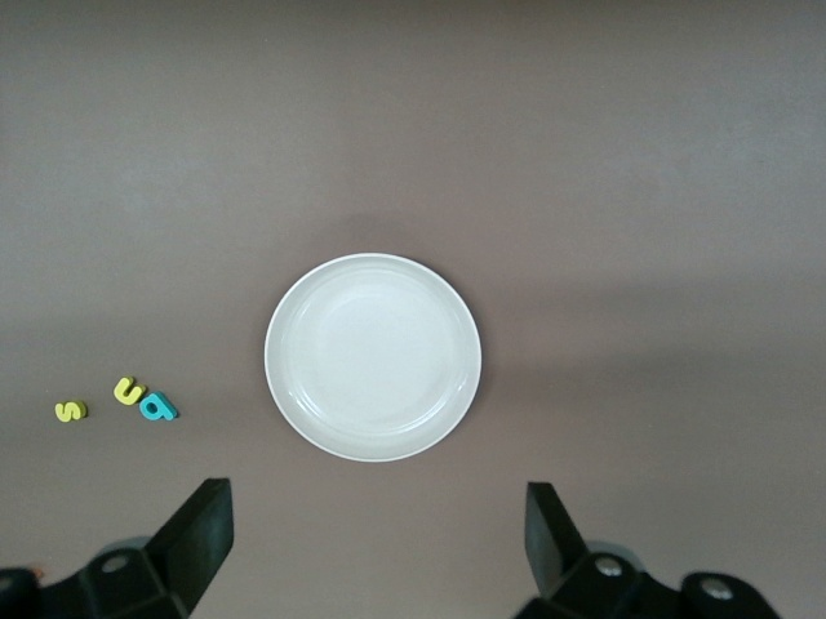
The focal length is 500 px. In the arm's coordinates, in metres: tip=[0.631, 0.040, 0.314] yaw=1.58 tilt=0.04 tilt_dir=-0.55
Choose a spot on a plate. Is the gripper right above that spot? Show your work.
Plate: at (374, 351)
Spot straight below the gripper: (408, 325)
Error right in the picture ≈ -0.033 m
Error up in the picture ≈ -0.025 m
Picture right, in the arm's axes = (cos(yaw), sin(yaw)) = (cos(1.58), sin(1.58)) = (-0.009, 1.000)
Picture up, in the arm's axes = (-sin(yaw), cos(yaw)) = (-1.000, -0.009)
Move = error right × picture right + error up × picture up = -0.033 × (-0.009, 1.000) + (-0.025) × (-1.000, -0.009) = (0.025, -0.033) m
New position = tip + move = (0.631, 0.040) + (0.025, -0.033) = (0.656, 0.007) m
Distance to move = √(0.025² + (-0.033)²) = 0.041 m
Lined up (within 0.02 m)? 0.041 ≥ 0.02, so no
